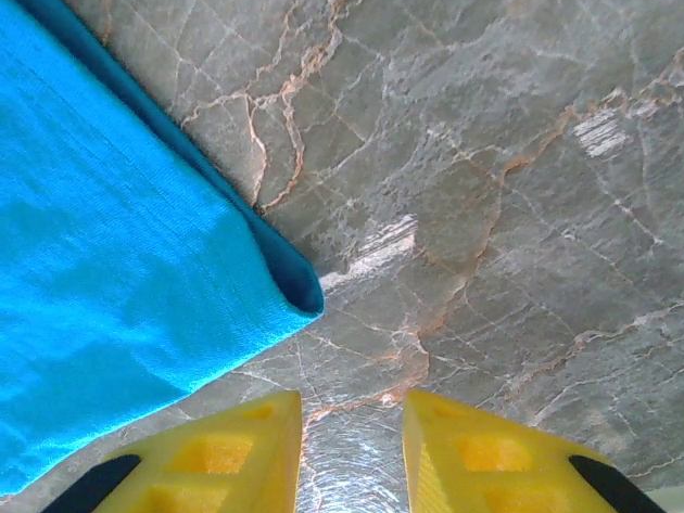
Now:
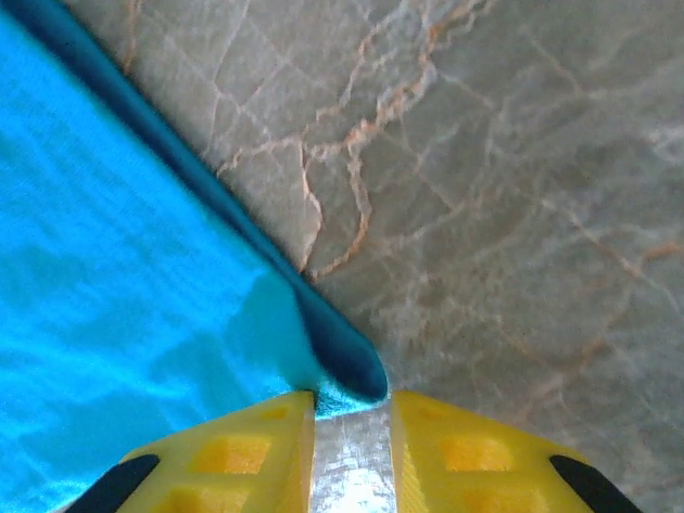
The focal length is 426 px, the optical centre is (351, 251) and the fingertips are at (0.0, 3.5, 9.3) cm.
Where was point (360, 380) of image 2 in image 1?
[303, 299]
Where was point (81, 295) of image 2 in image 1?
[64, 245]
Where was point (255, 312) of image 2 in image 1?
[216, 247]
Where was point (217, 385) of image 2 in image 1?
[184, 324]
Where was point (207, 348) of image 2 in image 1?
[175, 288]
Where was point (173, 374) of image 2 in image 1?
[145, 318]
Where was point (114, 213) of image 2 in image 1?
[95, 164]
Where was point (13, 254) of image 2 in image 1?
[2, 212]
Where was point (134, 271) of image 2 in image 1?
[112, 217]
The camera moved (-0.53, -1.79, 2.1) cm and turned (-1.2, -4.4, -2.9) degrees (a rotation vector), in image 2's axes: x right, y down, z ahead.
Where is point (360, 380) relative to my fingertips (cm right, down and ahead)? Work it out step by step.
Match in image 1: (303, 299)
Lens distortion: small
With the camera's turn undone = (303, 299) rotated by (1.2, 4.4, 2.9) degrees = (334, 288)
Disparity in y = 288 − 380 = -92 px
Pixels from centre = 288 − 251 = 37 px
Depth = (focal length × move down − pixels from centre × move ahead) ÷ disparity = (426 × (-1.79) − 37 × 2.1) ÷ (-92) = (-762.54 − 77.7) ÷ (-92) = -840.24 ÷ (-92) = 9.1 cm
Right of the camera = (x − centre x) × depth ÷ focal length = (360 − 351) × 9.1 ÷ 426 = 0.2 cm
Down from the camera = (y − centre y) × depth ÷ focal length = (380 − 251) × 9.1 ÷ 426 = 2.8 cm
From the fingertips = (right, down, depth) − fingertips = (0.2, 2.8, 9.1) − (0.0, 3.5, 9.3) = (0.2, -0.7, -0.2) cm
Between the fingers? yes
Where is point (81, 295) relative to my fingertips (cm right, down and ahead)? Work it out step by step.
Match in image 1: (64, 245)
Lens distortion: small
With the camera's turn undone = (64, 245) rotated by (1.2, 4.4, 2.9) degrees = (110, 224)
Disparity in y = 224 − 295 = -71 px
Pixels from centre = 224 − 251 = -27 px
Depth = (focal length × move down − pixels from centre × move ahead) ÷ disparity = (426 × (-1.79) − (-27) × 2.1) ÷ (-71) = (-762.54 − (-56.7)) ÷ (-71) = -705.84 ÷ (-71) = 9.9 cm
Right of the camera = (x − centre x) × depth ÷ focal length = (81 − 351) × 9.9 ÷ 426 = -6.3 cm
Down from the camera = (y − centre y) × depth ÷ focal length = (295 − 251) × 9.9 ÷ 426 = 1.0 cm
From the fingertips = (right, down, depth) − fingertips = (-6.3, 1.0, 9.9) − (0.0, 3.5, 9.3) = (-6.3, -2.5, 0.6) cm
Between the fingers? no
